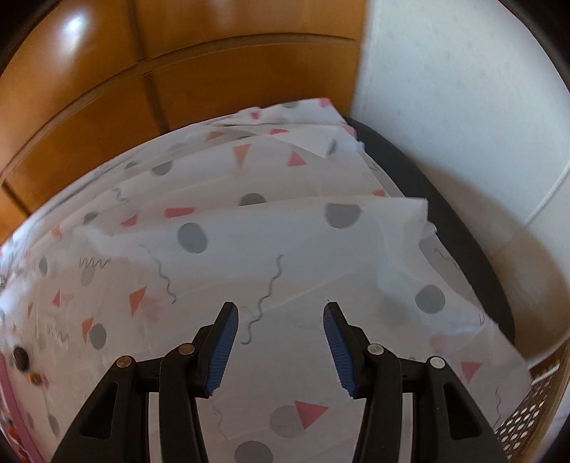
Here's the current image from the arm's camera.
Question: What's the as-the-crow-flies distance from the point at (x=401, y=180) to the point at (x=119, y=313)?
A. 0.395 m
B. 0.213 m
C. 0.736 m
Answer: A

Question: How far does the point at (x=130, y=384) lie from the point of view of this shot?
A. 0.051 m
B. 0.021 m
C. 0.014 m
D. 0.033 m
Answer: A

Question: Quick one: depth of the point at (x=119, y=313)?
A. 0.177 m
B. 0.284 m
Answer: A

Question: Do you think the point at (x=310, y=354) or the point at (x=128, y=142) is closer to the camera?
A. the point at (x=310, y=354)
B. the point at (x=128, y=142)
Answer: A

